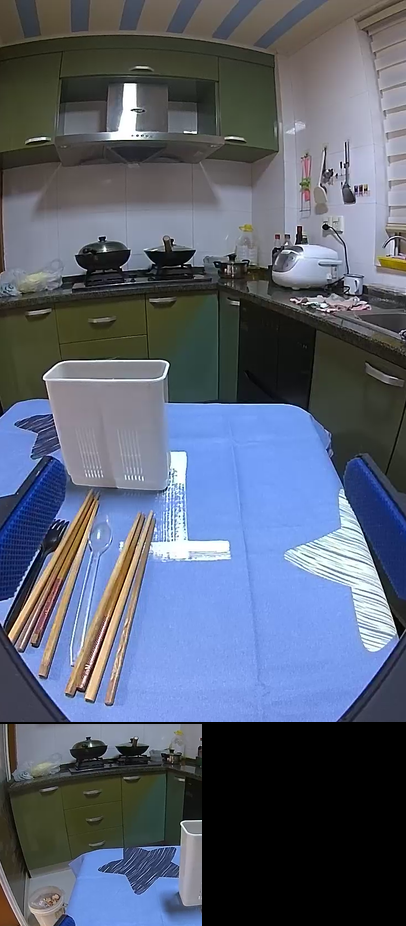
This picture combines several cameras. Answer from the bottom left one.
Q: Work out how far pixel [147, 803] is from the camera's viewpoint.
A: 1799 millimetres
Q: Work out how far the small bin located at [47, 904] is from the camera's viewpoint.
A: 1264 millimetres
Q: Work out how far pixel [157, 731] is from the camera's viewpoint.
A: 2129 millimetres
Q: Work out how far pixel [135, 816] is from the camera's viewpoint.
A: 1826 millimetres
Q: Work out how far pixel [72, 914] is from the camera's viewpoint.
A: 399 millimetres
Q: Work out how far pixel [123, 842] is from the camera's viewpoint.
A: 1903 millimetres
